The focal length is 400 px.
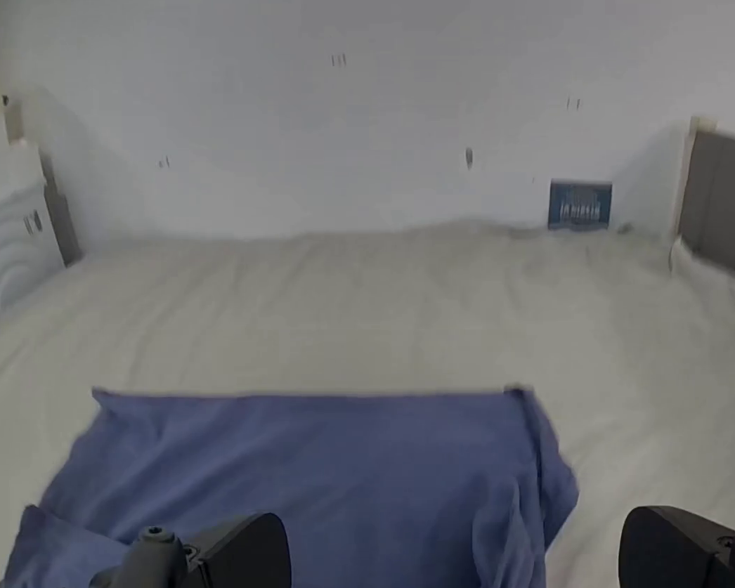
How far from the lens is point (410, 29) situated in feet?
2.898

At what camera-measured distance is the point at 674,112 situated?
30.35 inches

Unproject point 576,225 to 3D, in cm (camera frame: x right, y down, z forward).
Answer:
(55.9, -20.0, 97.5)

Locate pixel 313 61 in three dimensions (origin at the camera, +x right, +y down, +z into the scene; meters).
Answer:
(-0.175, -0.625, 0.978)

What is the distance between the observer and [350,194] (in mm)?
1118

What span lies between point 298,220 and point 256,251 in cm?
21.5

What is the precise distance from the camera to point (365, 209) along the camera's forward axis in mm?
1128

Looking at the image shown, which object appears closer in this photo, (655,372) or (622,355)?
(655,372)

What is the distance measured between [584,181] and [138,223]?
1491 millimetres

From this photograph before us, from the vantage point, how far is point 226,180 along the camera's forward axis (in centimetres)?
119.3

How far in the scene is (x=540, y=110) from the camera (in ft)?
2.928

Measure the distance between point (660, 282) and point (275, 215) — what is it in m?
1.038

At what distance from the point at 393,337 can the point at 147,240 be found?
3.804 ft

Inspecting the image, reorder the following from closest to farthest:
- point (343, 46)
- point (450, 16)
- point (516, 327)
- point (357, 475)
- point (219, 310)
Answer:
point (357, 475), point (516, 327), point (219, 310), point (450, 16), point (343, 46)

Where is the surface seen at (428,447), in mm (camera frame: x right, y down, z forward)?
(56, 150, 366)

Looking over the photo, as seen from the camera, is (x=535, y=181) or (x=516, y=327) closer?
(x=516, y=327)

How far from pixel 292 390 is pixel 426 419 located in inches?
7.54

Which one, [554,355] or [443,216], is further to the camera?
[443,216]

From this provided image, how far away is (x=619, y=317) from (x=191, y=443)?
2.037ft

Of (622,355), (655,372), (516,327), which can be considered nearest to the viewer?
(655,372)

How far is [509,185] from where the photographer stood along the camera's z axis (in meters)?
0.999

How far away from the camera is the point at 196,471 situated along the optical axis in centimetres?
39.9

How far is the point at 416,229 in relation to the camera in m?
1.042
